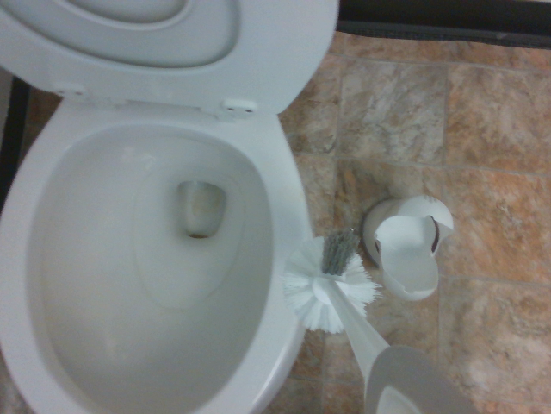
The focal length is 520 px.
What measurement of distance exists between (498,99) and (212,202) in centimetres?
56.4

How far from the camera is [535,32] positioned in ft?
3.28

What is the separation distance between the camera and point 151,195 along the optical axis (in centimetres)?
76.0

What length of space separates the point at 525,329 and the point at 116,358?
2.274 ft

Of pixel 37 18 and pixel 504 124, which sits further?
pixel 504 124

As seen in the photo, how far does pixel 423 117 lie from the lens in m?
0.97

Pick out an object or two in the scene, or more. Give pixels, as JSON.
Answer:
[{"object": "grey tuft", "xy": [339, 250]}]

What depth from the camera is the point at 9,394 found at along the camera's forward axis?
934mm

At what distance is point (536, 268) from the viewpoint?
3.075ft

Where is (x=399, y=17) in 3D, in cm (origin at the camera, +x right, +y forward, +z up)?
(23.6, 100.9, 35.1)

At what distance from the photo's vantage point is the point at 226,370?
574mm

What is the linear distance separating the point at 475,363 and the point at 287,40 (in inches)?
27.83

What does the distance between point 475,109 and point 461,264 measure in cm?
28.7

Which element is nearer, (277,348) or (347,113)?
(277,348)

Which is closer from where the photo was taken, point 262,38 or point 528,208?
point 262,38

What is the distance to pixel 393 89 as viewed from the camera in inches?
38.60

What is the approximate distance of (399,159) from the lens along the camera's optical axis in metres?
0.97

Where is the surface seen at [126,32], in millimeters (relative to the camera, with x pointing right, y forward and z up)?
(-140, 493, 158)
